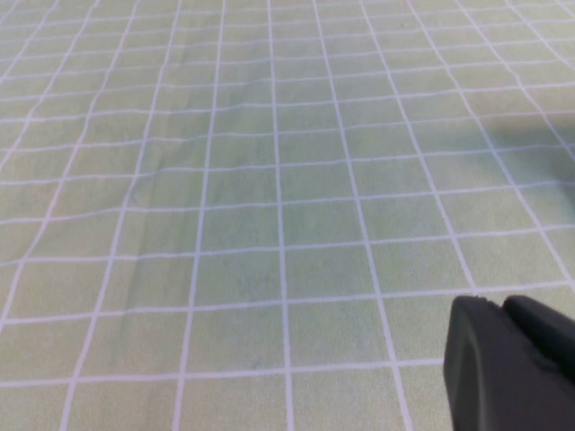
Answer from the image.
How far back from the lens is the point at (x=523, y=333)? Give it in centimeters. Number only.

9.7

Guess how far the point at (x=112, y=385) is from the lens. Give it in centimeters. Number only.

25.0

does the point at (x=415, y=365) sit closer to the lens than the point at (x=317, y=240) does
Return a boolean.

True

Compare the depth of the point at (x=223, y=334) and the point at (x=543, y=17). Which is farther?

point at (x=543, y=17)

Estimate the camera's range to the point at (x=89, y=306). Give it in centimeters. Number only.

28.5

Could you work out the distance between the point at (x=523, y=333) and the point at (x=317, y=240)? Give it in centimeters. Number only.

21.8

